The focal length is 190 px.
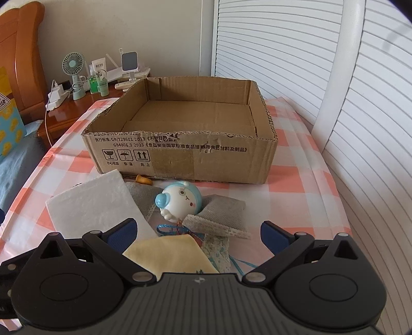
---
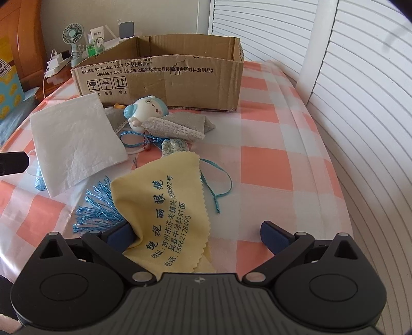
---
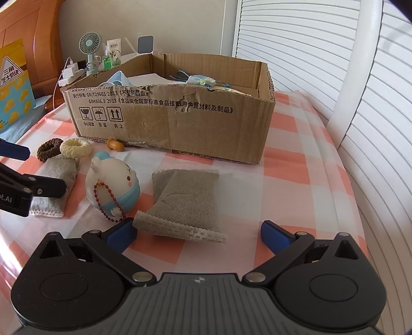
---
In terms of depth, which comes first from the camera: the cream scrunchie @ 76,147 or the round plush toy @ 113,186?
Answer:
The round plush toy
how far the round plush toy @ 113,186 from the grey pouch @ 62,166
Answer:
About 10.5 centimeters
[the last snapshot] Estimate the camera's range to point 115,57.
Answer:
About 57.0 centimeters
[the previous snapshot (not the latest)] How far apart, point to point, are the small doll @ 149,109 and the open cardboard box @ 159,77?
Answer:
About 6.4 centimeters
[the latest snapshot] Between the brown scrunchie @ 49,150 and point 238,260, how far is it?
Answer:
About 26.7 centimeters
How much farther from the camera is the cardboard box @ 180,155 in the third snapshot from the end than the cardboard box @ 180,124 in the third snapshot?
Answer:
4.6 centimeters
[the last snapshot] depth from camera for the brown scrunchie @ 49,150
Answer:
About 20.4 centimeters
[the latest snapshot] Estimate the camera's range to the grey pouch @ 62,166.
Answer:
About 17.7 centimeters
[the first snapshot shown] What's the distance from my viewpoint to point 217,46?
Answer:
About 79.5 centimeters
